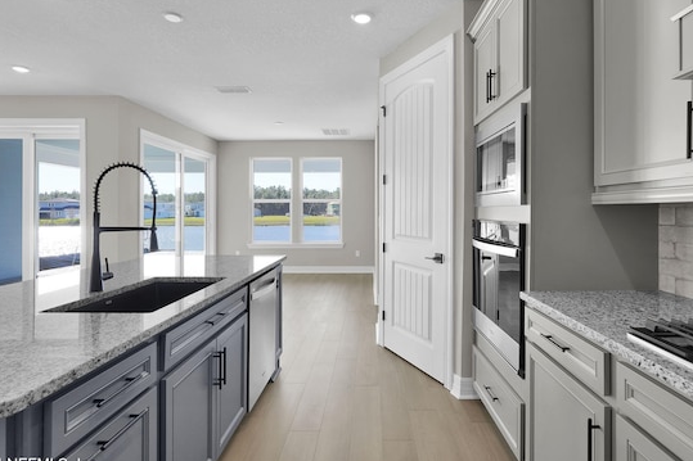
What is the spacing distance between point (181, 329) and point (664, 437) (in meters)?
1.54

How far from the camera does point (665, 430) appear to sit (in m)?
0.98

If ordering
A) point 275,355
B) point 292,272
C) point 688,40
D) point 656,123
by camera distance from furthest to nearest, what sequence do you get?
point 292,272 → point 275,355 → point 656,123 → point 688,40

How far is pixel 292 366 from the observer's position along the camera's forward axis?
344cm

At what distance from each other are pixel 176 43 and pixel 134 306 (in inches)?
96.8

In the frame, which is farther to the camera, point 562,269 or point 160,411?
point 562,269

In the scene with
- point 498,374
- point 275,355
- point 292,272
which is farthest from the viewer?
point 292,272

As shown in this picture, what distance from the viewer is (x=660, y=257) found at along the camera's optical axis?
5.87ft

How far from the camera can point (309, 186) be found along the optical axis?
8441 millimetres

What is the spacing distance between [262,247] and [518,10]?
717 centimetres

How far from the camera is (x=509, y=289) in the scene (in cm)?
204

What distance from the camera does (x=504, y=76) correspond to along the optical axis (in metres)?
2.11

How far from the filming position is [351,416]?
8.53 feet

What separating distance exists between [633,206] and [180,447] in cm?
212

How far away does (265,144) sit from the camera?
8.46m

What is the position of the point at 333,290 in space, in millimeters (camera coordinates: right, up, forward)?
(-193, -943, 6574)

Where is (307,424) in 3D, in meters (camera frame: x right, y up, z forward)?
(-0.23, -1.15, 2.52)

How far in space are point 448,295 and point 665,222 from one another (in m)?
1.40

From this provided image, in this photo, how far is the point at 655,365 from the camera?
0.98m

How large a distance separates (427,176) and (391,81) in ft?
3.47

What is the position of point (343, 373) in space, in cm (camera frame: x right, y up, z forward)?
(-2, -110, 327)

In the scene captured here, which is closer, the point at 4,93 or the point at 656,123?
the point at 656,123

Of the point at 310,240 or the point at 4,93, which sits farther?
the point at 310,240
